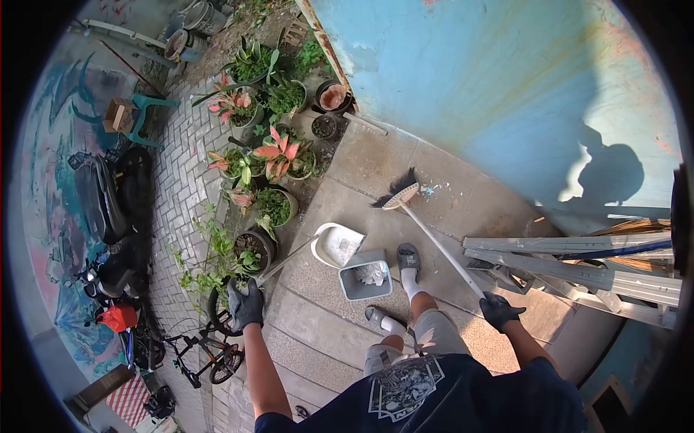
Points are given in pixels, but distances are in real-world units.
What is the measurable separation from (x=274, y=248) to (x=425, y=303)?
3.387 feet

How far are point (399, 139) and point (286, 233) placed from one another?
3.076 feet

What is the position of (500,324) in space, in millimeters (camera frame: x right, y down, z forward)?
(402, 279, 440)

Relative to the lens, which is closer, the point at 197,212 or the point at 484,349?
the point at 484,349

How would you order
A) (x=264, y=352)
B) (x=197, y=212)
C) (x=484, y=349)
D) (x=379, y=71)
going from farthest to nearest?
(x=197, y=212)
(x=484, y=349)
(x=379, y=71)
(x=264, y=352)

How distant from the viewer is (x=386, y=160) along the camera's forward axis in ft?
3.884

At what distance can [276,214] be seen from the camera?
1255mm

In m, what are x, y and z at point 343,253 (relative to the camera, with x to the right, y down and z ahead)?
(-0.031, 0.199, 1.299)

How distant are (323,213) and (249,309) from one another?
0.840m

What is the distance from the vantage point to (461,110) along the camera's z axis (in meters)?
0.617

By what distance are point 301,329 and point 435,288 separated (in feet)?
3.157

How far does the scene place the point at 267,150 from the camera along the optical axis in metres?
1.083

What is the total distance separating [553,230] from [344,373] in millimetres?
1919

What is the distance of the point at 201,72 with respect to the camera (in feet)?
4.766

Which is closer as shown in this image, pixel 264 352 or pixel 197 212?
pixel 264 352

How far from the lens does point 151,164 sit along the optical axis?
1.653m

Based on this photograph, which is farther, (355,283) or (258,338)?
(355,283)

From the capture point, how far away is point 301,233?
135.4 cm

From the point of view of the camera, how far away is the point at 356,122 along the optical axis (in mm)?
1196

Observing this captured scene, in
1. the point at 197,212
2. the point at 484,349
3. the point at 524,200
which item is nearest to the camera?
the point at 524,200

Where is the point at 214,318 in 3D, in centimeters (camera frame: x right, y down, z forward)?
(-89.0, 65.8, 117.3)

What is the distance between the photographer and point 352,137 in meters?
1.214

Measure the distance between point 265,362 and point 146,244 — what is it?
2.474 metres
